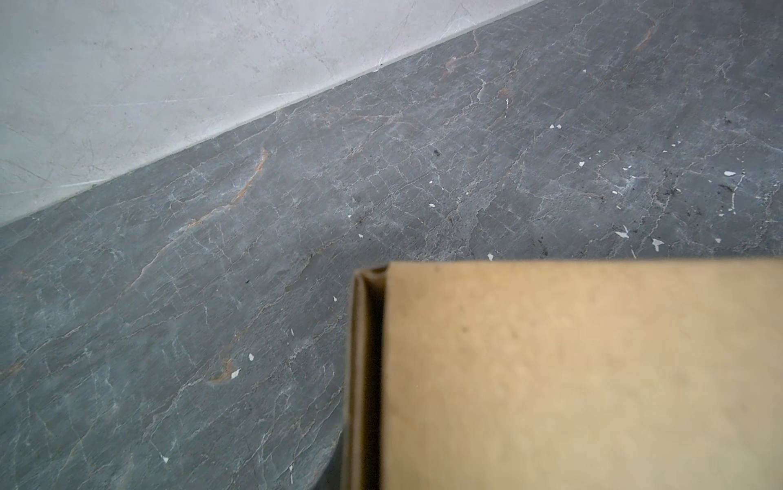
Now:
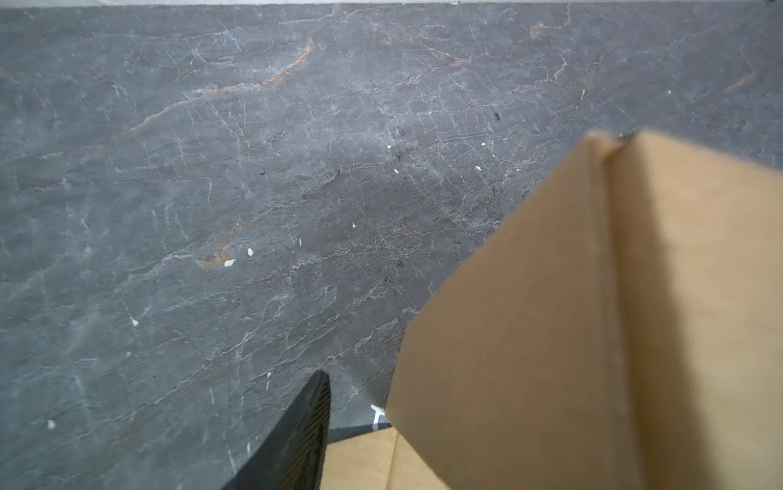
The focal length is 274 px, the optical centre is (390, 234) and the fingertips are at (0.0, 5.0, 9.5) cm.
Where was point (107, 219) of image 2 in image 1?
[126, 372]
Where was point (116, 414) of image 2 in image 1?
out of view
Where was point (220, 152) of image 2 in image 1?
[208, 277]
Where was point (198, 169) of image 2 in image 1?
[193, 298]
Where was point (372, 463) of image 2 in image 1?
out of view
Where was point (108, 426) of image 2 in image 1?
out of view
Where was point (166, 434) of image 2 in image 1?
out of view
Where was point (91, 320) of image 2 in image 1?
[129, 470]
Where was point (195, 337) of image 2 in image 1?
[220, 454]
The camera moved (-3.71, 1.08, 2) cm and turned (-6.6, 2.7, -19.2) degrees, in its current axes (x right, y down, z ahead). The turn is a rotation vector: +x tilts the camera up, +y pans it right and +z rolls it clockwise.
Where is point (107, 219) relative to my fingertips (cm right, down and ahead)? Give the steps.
Match in image 1: (126, 372)
Lens distortion: small, but non-square pixels can throw off triangulation
Depth ≈ 18.5 cm
Right of the camera = (x - centre x) · depth / focal length = (107 - 390) · 18.5 / 274 = -19.1 cm
Down from the camera = (y - centre y) · depth / focal length = (219 - 234) · 18.5 / 274 = -1.0 cm
Offset = (right, down, depth) - fingertips = (-19.1, -1.0, 18.5) - (0.0, 5.0, 9.5) = (-19.1, -6.0, 9.0) cm
Between the fingers? no
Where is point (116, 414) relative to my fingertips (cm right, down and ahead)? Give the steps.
Match in image 1: out of view, so can't triangulate
Depth ≈ 14.5 cm
Right of the camera ≈ -14.6 cm
Down from the camera ≈ 8.9 cm
Offset = (right, down, depth) - fingertips = (-14.6, 8.9, 14.5) - (0.0, 5.0, 9.5) = (-14.6, 3.9, 5.0) cm
Between the fingers? no
